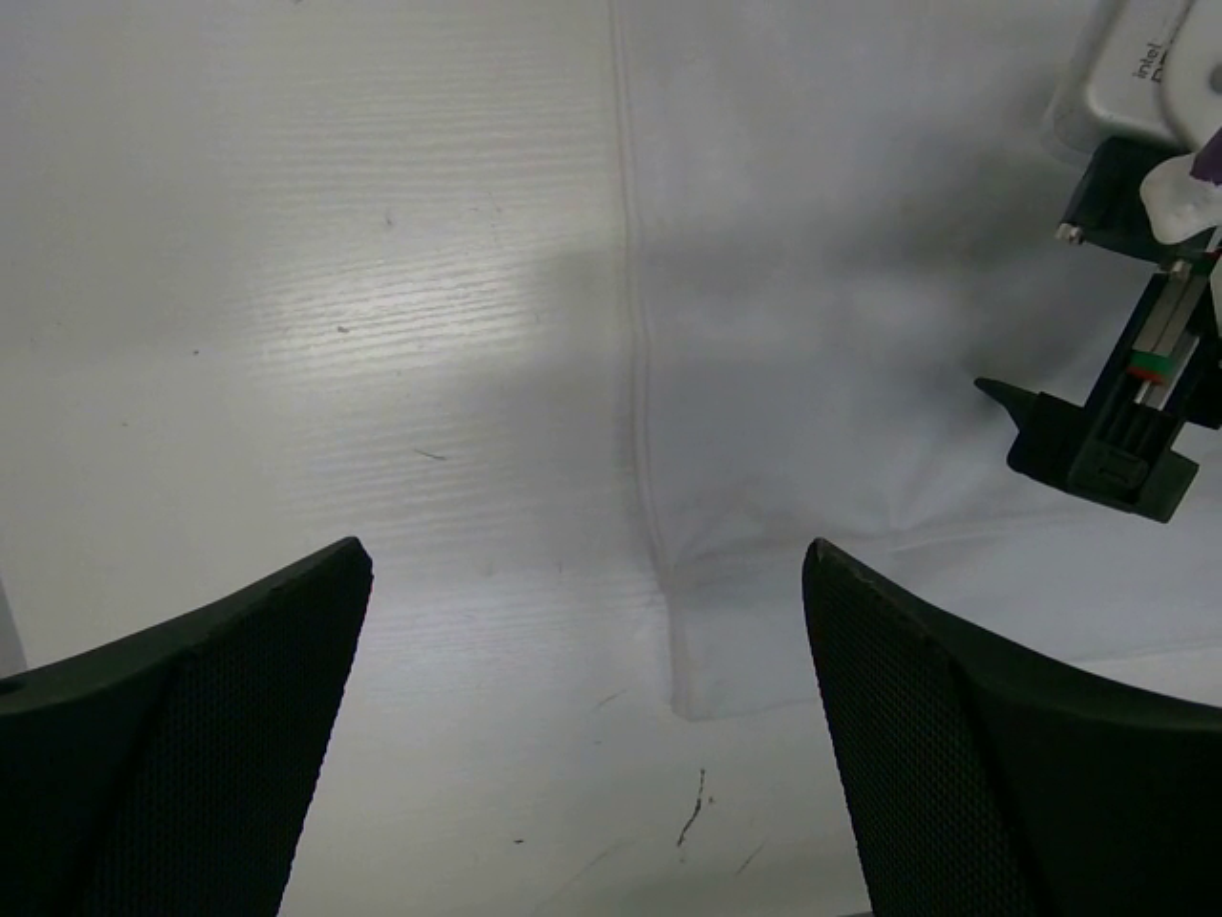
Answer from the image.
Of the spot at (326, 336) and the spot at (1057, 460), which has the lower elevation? The spot at (326, 336)
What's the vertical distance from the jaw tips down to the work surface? Around 148 mm
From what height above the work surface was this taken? Around 291 mm
